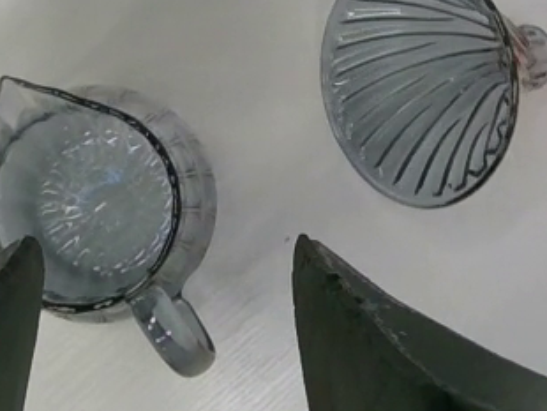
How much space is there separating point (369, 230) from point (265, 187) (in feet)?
0.183

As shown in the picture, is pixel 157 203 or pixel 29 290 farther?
pixel 157 203

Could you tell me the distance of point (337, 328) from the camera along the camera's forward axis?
114 millimetres

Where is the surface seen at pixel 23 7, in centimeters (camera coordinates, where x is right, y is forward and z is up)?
(-12.4, 32.6, 9.8)

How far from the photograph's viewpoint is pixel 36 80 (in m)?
0.328

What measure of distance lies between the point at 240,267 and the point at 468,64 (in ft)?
0.500

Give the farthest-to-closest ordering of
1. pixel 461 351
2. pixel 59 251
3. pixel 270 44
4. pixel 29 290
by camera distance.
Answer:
pixel 270 44 > pixel 59 251 > pixel 29 290 > pixel 461 351

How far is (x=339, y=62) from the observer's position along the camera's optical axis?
34.9cm

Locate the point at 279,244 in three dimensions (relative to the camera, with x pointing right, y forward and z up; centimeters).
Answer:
(0.2, 34.6, -1.9)

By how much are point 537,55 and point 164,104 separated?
189 millimetres

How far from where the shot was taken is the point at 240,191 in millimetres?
344

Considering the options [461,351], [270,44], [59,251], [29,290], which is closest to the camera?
[461,351]

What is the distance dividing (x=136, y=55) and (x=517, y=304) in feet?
0.742

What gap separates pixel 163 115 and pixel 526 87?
183 mm

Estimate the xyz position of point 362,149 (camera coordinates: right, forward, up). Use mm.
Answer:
(43, 351, 29)

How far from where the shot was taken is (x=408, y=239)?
355 mm

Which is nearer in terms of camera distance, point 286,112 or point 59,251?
point 59,251

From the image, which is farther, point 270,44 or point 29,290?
point 270,44

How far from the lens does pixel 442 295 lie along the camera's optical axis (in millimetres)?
358

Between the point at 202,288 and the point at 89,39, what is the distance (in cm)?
13.5

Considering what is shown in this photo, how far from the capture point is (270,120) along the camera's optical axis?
34.5 cm

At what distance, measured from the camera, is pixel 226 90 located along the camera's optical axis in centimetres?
34.1

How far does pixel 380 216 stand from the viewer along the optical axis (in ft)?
1.159
